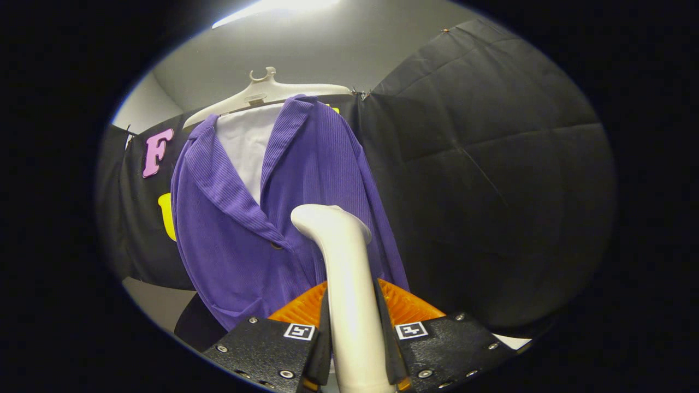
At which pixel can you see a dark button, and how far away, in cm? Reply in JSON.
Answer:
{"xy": [277, 246], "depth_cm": 21.8}

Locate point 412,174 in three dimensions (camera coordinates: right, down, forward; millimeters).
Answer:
(255, -143, 741)

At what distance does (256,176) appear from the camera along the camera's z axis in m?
0.235

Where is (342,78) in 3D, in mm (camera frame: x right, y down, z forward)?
(-161, -1961, 1874)

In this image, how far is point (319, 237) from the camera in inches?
5.81

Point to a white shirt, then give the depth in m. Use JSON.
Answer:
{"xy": [245, 142], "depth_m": 0.238}

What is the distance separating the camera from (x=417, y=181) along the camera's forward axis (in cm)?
71.6

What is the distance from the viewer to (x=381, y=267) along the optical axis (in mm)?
270

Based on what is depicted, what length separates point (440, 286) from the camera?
60.8cm

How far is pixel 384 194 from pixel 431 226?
1.240ft

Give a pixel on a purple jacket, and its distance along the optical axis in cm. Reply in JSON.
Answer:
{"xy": [245, 239], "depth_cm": 21.3}

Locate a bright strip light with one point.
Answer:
[270, 4]

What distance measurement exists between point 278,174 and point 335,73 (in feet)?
8.484

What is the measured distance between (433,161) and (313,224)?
1.974 ft

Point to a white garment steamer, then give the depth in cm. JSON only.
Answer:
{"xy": [344, 272], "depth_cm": 11.5}

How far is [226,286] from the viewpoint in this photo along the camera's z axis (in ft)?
0.649

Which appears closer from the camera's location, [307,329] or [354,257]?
[307,329]

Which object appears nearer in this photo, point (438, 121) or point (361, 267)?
point (361, 267)

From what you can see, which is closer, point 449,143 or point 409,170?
point 449,143

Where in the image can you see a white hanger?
[267, 89]

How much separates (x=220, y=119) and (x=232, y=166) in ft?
0.405

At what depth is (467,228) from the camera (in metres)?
0.500

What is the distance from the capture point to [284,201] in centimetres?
23.5
